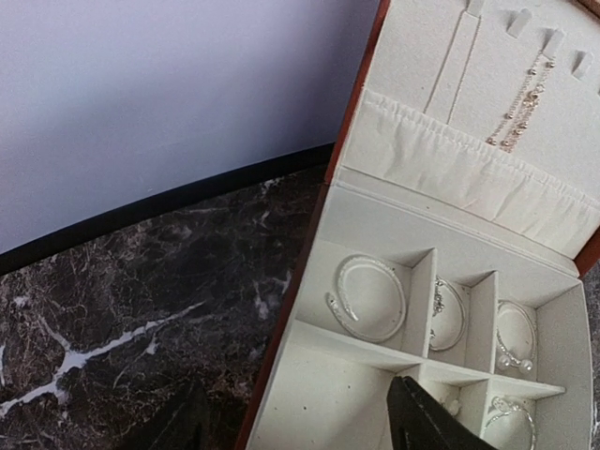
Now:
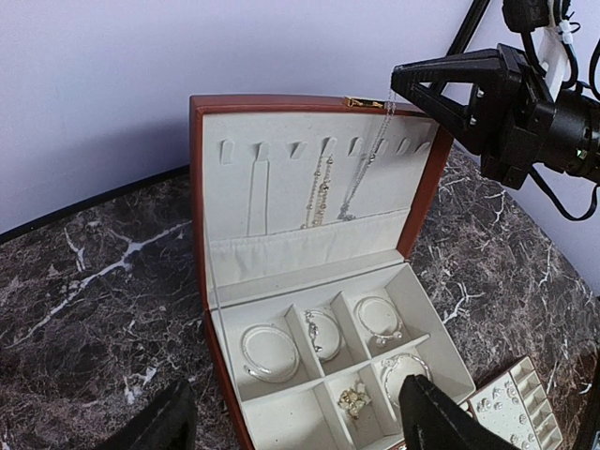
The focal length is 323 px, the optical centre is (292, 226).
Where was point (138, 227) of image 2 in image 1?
[82, 319]
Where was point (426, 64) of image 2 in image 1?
moved
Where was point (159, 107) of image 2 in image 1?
[110, 89]
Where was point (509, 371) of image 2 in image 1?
out of view
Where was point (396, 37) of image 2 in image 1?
out of view
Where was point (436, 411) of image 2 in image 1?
on the gripper
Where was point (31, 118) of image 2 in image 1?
out of view
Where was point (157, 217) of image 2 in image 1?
[116, 300]
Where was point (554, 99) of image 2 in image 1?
out of view
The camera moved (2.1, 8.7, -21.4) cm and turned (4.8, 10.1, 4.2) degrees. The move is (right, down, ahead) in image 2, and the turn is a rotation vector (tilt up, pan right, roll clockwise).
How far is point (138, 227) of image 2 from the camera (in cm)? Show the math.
Same point in image 1: (82, 319)
Lens distortion: too large to triangulate
Depth ≈ 36.2 cm
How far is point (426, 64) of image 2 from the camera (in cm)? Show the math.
Same point in image 1: it moved, so can't triangulate
Depth ≈ 18.6 cm
